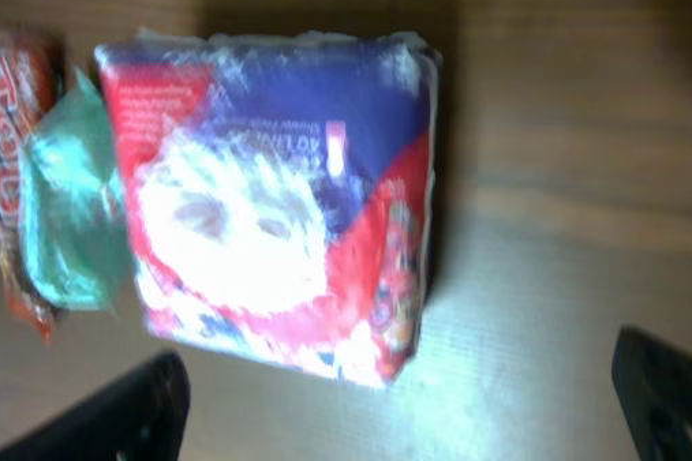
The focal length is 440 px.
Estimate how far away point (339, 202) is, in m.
0.148
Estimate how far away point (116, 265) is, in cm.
22.4
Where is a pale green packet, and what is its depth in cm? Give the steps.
Pixel: (73, 227)
Edge pixels: (58, 104), (82, 308)
Span in the image = sqrt((82 - 58)^2 + (308 - 104)^2) = 205 px
Actual span ≈ 10.3 cm
Distance from the camera = focal length * actual span / span in the image = 440 * 10.3 / 205 = 22.1 cm
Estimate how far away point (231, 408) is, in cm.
26.8
